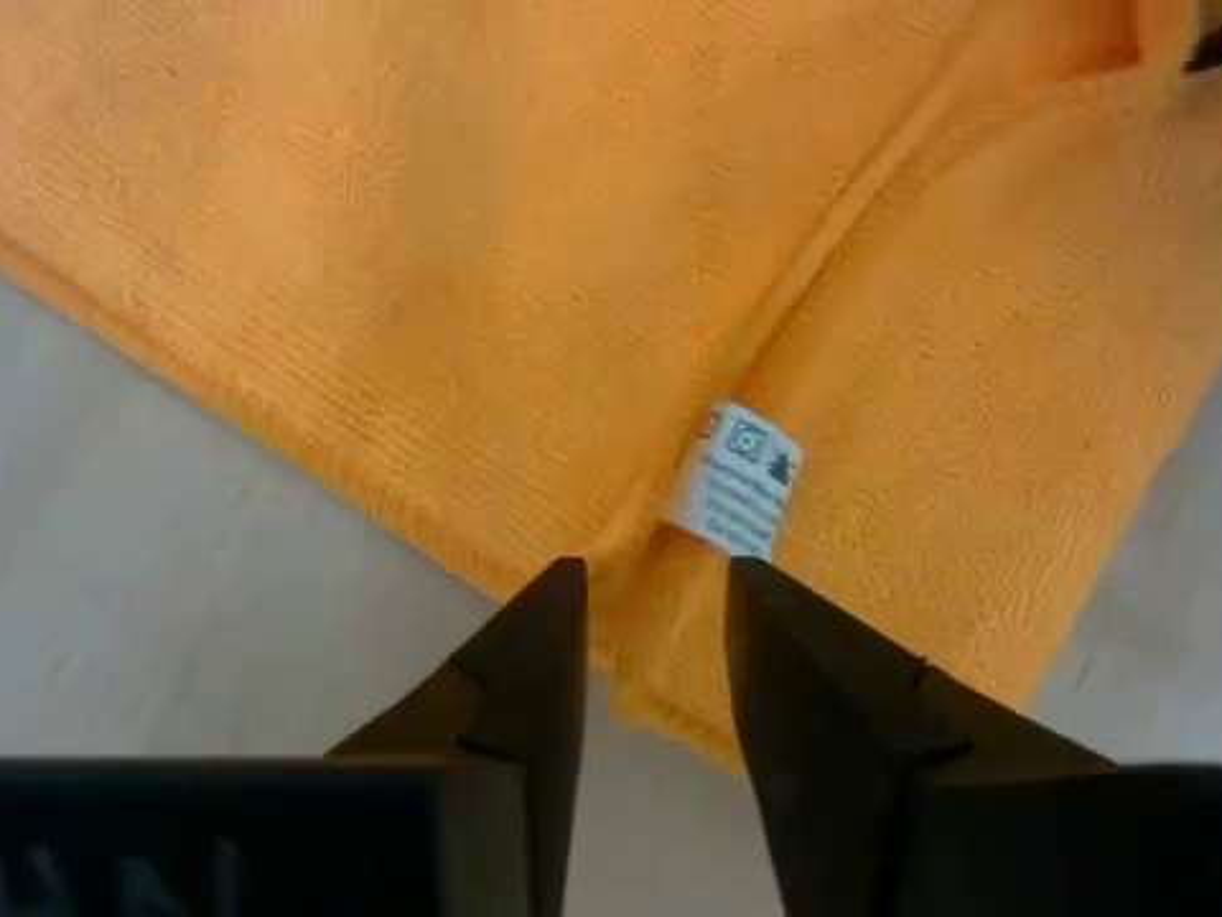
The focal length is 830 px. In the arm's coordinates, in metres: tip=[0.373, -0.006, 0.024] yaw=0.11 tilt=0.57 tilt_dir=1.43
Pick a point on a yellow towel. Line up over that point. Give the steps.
Yellow towel: pixel (469, 230)
Where the gripper would land: (615, 615)
Offset right in the picture ≈ -0.025 m
Offset up in the picture ≈ 0.065 m
Picture right, in the arm's axes = (cos(yaw), sin(yaw)) = (cos(0.11), sin(0.11)) = (0.994, 0.110)
Picture up, in the arm's axes = (-sin(yaw), cos(yaw)) = (-0.110, 0.994)
Move = offset right × picture right + offset up × picture up = -0.025 × (0.994, 0.110) + 0.065 × (-0.110, 0.994) = (-0.032, 0.062) m
New position = tip + move = (0.373, -0.006) + (-0.032, 0.062) = (0.341, 0.056) m
Length of the move = √((-0.032)² + 0.062²) = 0.070 m
Lined up before the move (within 0.02 m)? 0.070 ≥ 0.02, so no
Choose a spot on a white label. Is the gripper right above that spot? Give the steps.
White label: pixel (739, 467)
Where the gripper would land: (615, 615)
Offset right in the picture ≈ 0.016 m
Offset up in the picture ≈ 0.021 m
Picture right, in the arm's axes = (cos(yaw), sin(yaw)) = (cos(0.11), sin(0.11)) = (0.994, 0.110)
Picture up, in the arm's axes = (-sin(yaw), cos(yaw)) = (-0.110, 0.994)
Move = offset right × picture right + offset up × picture up = 0.016 × (0.994, 0.110) + 0.021 × (-0.110, 0.994) = (0.014, 0.023) m
New position = tip + move = (0.373, -0.006) + (0.014, 0.023) = (0.387, 0.017) m
Length of the move = √(0.014² + 0.023²) = 0.027 m
Lined up (within 0.02 m)? 0.027 ≥ 0.02, so no
